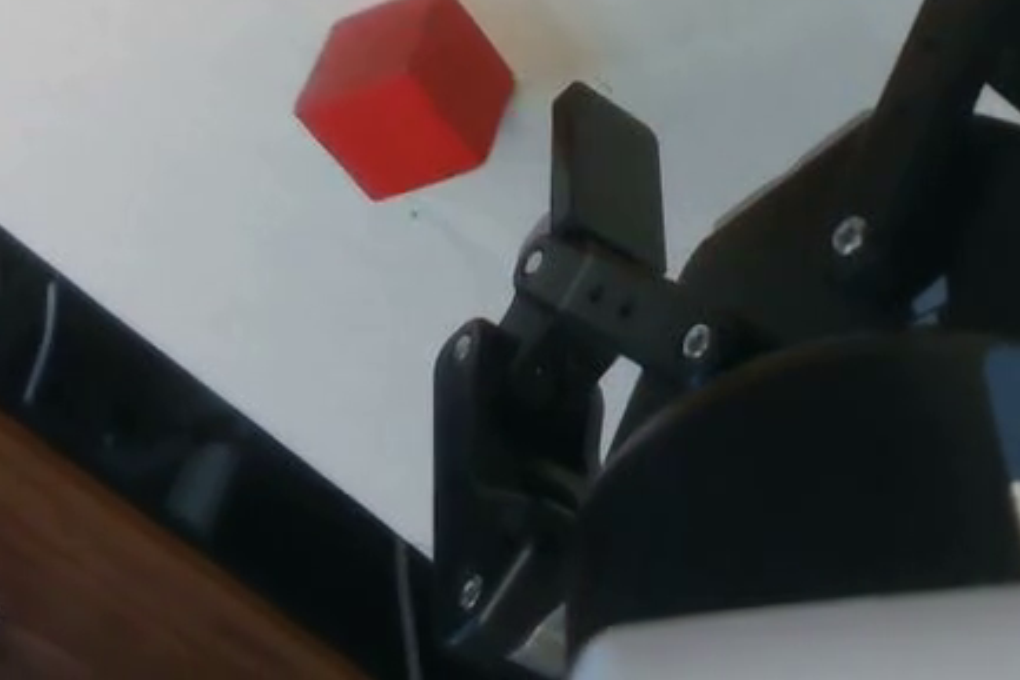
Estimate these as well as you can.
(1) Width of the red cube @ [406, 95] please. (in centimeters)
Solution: 6.8 cm
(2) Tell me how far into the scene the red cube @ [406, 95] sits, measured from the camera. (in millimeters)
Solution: 466 mm
